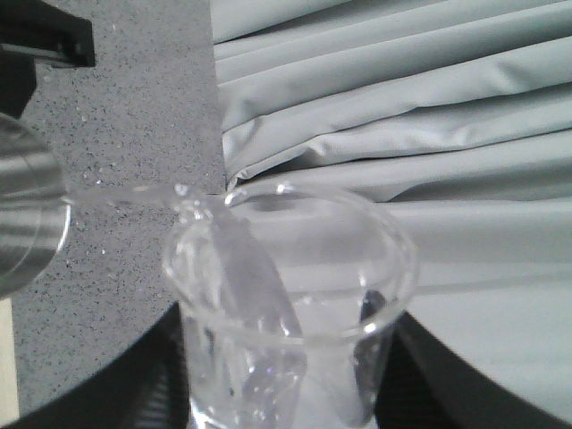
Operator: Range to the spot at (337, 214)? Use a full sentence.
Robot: Along the camera's viewing axis, the spot at (337, 214) is 5.8 inches out.
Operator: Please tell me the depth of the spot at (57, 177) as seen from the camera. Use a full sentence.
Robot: The range from the camera to the spot at (57, 177) is 4.7 inches.
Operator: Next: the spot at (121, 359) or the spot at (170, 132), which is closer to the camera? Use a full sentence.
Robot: For the spot at (121, 359) versus the spot at (170, 132), closer to the camera is the spot at (121, 359).
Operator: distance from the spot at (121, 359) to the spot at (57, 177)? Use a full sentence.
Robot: The vector from the spot at (121, 359) to the spot at (57, 177) has a length of 2.4 inches.
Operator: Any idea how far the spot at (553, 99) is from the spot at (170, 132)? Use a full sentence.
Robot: The Euclidean distance from the spot at (553, 99) to the spot at (170, 132) measures 15.9 inches.
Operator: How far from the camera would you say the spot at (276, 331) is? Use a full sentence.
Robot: In this image, the depth of the spot at (276, 331) is roughly 4.3 inches.
